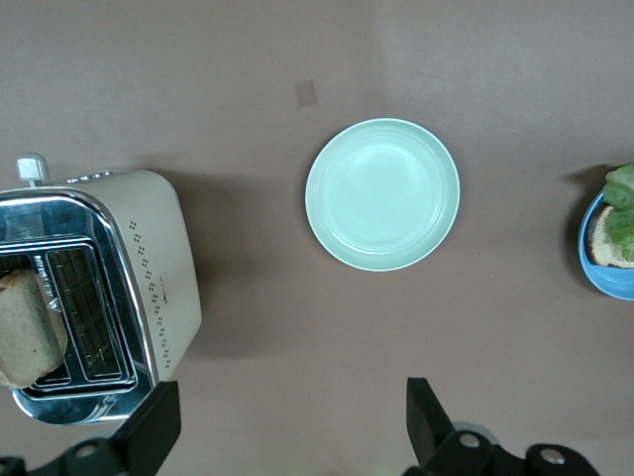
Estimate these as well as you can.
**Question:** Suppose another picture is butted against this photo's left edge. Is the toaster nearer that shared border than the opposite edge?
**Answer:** yes

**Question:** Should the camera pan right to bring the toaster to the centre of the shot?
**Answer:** no

